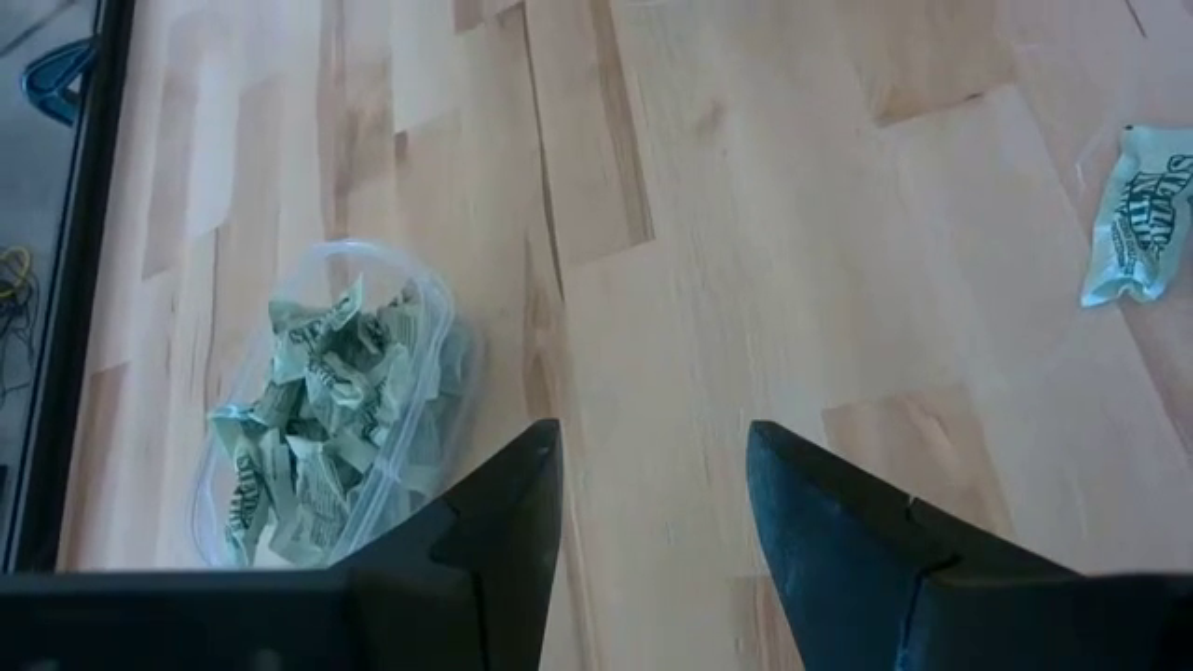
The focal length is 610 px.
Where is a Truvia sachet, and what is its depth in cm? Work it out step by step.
Location: (1145, 213)
Edges: (1130, 295), (1159, 130)
Size in the image = √((1159 - 1130)² + (295 - 130)²) = 168 px
True size ≈ 5.0 cm
Depth = focal length · true size / size in the image = 610 · 5.0 / 168 = 18.2 cm
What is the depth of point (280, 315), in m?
0.25
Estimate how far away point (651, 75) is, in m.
0.26
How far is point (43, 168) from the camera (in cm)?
46.2
